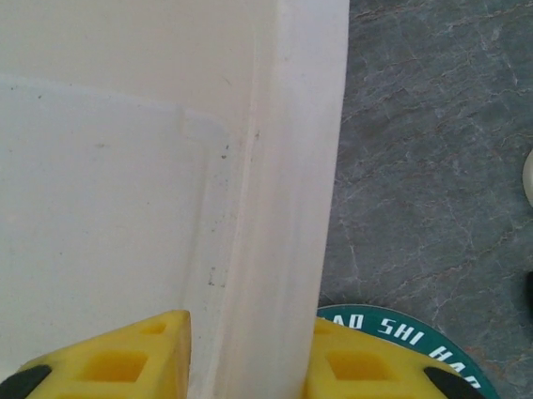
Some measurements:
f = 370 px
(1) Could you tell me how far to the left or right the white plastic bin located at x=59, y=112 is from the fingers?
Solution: Left 11.7 centimeters
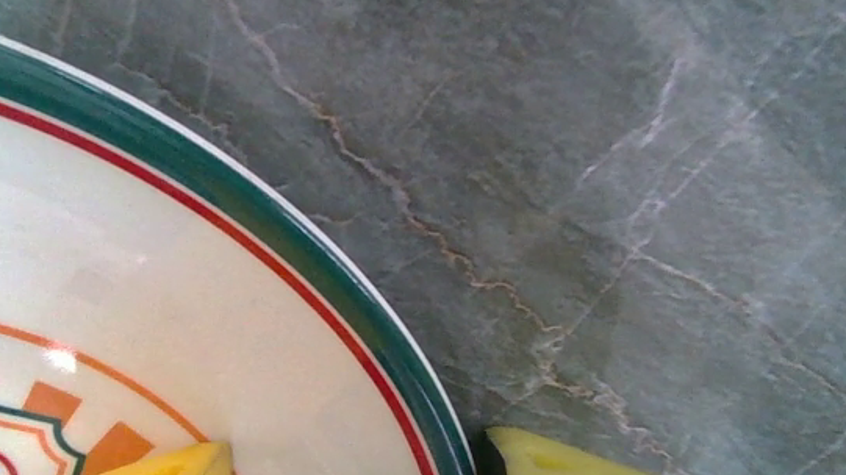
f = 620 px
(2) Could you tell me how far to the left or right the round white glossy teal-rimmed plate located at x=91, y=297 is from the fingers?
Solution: Left 3.5 centimeters
